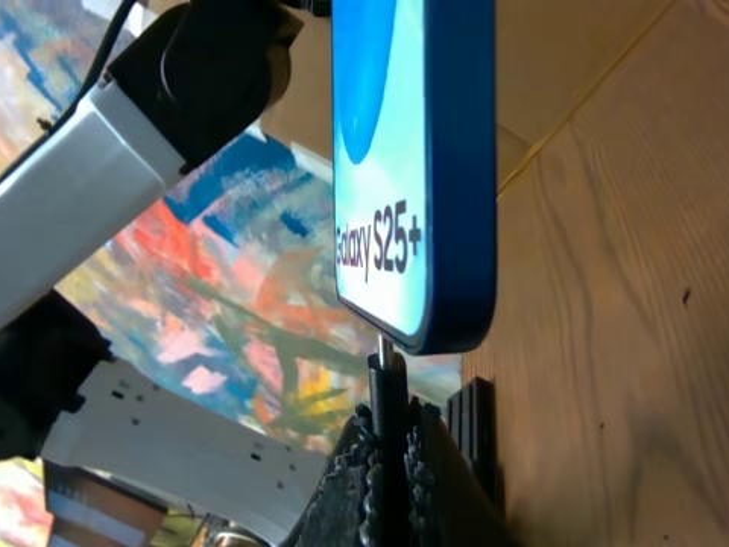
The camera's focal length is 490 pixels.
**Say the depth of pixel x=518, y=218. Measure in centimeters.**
70.4 centimeters or so.

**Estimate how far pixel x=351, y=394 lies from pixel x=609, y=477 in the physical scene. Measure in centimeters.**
Somewhere around 94.0 centimeters.

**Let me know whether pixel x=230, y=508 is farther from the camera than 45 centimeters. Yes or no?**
No

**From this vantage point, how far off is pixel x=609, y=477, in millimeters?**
353 millimeters, roughly.

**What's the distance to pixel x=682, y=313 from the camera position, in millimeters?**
I'd say 362 millimeters.

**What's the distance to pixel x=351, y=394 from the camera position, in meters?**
It's 1.255 meters away.

